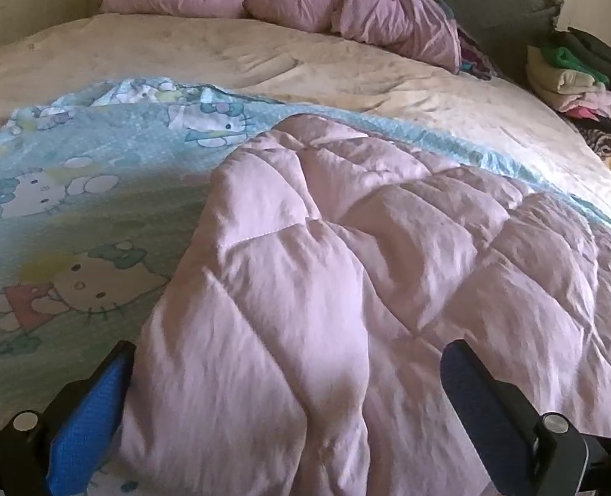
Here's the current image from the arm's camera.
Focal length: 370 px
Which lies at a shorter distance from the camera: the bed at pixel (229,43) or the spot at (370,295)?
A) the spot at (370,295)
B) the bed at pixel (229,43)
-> A
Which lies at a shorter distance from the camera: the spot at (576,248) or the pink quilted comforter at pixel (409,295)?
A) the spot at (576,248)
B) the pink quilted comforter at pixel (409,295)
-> B
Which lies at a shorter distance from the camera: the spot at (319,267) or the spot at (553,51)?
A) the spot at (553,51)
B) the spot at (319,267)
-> B
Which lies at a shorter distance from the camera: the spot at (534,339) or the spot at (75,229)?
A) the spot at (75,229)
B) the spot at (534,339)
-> B
